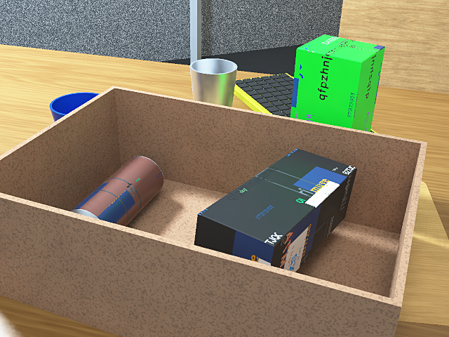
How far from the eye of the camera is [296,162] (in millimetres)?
567

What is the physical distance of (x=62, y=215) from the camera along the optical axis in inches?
17.26

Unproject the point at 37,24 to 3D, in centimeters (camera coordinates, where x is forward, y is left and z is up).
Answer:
(292.9, 101.2, 77.6)

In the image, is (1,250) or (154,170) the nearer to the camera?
(1,250)

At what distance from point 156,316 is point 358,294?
0.18 metres

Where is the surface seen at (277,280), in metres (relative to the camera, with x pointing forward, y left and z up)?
(0.385, -0.038, -0.080)

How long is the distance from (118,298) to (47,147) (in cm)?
20.1

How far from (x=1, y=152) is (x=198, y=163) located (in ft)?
0.99

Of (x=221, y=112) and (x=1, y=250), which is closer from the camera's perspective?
(x=1, y=250)

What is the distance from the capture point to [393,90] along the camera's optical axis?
102.2cm

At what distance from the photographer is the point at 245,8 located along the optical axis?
3396mm

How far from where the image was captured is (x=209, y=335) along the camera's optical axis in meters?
0.44

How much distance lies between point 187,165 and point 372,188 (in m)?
0.23

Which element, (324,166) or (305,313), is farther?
(324,166)

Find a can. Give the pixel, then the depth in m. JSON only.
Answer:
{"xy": [123, 192], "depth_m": 0.596}

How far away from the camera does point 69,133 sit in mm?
608

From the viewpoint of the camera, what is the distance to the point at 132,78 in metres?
1.04

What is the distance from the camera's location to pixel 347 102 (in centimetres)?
59.8
